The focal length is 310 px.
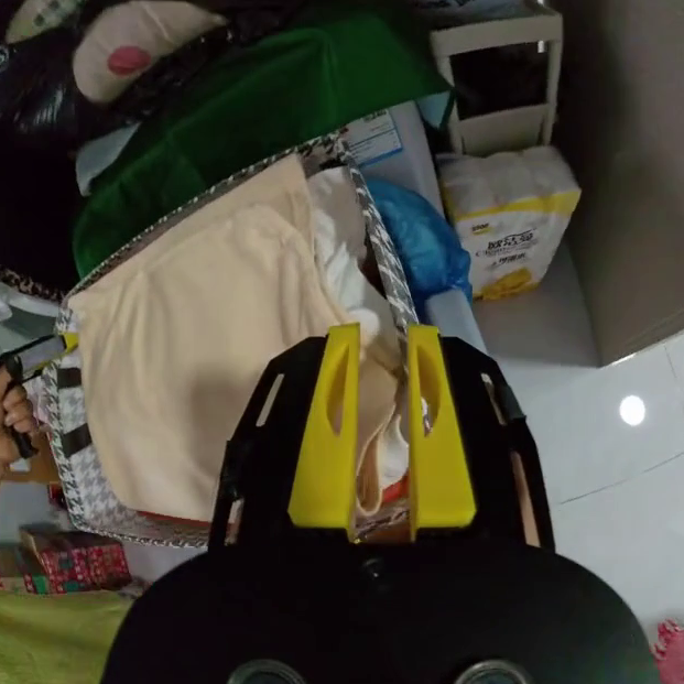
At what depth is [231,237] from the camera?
31.6 centimetres

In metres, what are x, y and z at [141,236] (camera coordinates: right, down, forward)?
(-0.275, -0.140, 0.360)

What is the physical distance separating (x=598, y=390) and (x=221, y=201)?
3.688ft

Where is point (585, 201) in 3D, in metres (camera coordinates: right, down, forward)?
(0.706, -0.427, 0.668)

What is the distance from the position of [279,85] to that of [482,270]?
0.721m

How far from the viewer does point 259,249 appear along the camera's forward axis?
12.09 inches

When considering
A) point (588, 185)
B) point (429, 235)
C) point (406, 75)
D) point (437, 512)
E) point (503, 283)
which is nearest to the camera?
point (437, 512)

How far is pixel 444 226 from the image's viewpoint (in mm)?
458

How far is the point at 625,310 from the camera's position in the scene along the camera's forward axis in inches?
23.83

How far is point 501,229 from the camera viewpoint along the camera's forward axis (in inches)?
24.80

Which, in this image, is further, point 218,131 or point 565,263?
point 565,263

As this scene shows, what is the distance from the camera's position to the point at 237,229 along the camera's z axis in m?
0.315

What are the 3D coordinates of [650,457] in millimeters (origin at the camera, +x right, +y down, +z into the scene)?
(997, 390, 633)

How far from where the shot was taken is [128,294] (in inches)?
14.30

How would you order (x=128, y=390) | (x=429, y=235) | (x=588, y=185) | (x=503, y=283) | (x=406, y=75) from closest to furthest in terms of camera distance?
(x=406, y=75), (x=128, y=390), (x=429, y=235), (x=588, y=185), (x=503, y=283)

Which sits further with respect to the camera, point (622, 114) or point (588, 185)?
point (588, 185)

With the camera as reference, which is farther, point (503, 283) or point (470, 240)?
point (503, 283)

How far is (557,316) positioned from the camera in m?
0.887

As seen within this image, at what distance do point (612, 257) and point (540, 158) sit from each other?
0.360m

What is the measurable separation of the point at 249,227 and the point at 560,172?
658mm

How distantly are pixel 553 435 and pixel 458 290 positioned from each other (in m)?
0.718

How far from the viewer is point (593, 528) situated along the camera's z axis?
670 millimetres

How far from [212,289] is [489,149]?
0.716 m
